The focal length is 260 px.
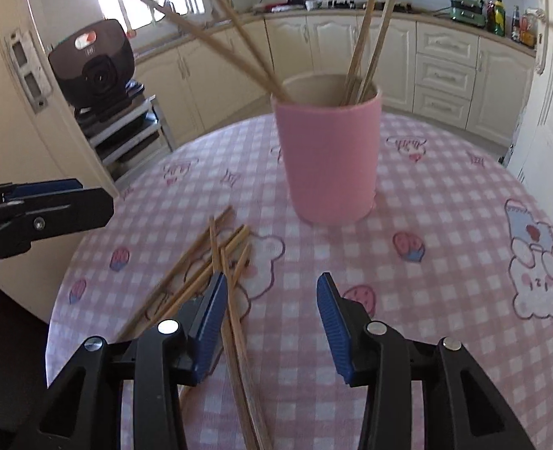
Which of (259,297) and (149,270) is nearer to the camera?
(259,297)

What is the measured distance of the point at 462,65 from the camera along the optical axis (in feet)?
3.369

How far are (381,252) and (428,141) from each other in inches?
7.31

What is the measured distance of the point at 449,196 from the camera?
21.7 cm

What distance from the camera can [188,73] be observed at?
1393mm

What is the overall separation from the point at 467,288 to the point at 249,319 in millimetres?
168

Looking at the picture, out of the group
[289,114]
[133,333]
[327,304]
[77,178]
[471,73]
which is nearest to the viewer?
[327,304]

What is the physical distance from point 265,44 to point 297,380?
2249 mm

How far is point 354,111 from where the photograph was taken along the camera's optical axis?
13.9 centimetres

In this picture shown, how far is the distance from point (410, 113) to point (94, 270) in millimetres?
1918

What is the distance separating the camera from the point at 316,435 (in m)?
0.117

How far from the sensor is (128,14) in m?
1.273

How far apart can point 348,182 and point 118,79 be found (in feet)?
2.688

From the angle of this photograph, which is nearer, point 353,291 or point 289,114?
point 289,114

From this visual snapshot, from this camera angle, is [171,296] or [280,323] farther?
[171,296]

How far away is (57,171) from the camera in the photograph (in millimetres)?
283

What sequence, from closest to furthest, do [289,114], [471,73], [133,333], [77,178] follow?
[289,114] → [133,333] → [77,178] → [471,73]

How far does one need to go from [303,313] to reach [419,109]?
181.9 centimetres

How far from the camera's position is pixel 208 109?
165.9 centimetres

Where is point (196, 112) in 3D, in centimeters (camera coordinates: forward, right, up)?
(159.3, -54.2, 75.7)

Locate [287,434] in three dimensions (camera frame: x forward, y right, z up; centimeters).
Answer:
(12.0, 0.7, -12.7)

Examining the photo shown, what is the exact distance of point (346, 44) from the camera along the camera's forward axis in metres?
1.437

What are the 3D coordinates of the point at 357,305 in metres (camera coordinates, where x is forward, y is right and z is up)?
(0.092, 0.031, -0.031)
